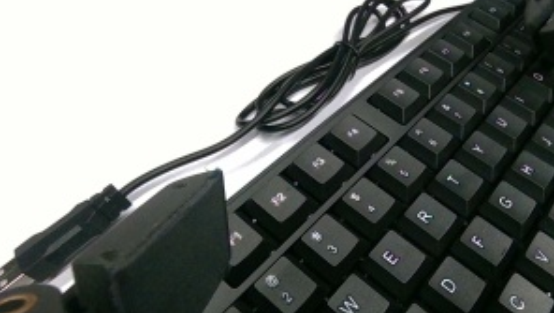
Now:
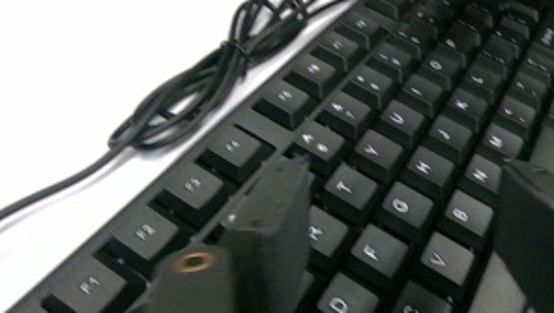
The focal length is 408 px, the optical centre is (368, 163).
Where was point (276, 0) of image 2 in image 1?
[382, 9]
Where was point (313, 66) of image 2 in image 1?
[423, 68]
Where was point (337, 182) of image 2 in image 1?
[447, 174]
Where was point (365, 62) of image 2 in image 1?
[470, 69]
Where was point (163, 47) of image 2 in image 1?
[282, 44]
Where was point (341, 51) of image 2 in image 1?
[449, 57]
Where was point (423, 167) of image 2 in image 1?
[527, 170]
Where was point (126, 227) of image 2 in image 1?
[262, 193]
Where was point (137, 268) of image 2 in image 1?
[269, 229]
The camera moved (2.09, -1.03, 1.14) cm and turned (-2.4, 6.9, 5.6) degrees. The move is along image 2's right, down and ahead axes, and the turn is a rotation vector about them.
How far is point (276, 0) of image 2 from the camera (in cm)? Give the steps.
Same point in image 1: (382, 9)
Lens distortion: small
Without the rotation = (382, 9) rotated by (2.4, -6.9, -5.6) degrees = (316, -10)
Disparity in x = 316 - 276 = 40 px
Pixels from centre = 316 - 368 = -52 px
Depth = (focal length * move right - pixels from centre * move ahead) / disparity = (408 * 2.09 - (-52) * 1.14) / 40 = (852.72 - (-59.28)) / 40 = 912 / 40 = 22.8 cm
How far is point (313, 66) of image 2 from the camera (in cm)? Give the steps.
Same point in image 1: (423, 68)
Lens distortion: small
Without the rotation = (423, 68) rotated by (2.4, -6.9, -5.6) degrees = (364, 48)
Disparity in x = 364 - 313 = 51 px
Pixels from centre = 364 - 368 = -4 px
Depth = (focal length * move right - pixels from centre * move ahead) / disparity = (408 * 2.09 - (-4) * 1.14) / 51 = (852.72 - (-4.56)) / 51 = 857.28 / 51 = 16.8 cm
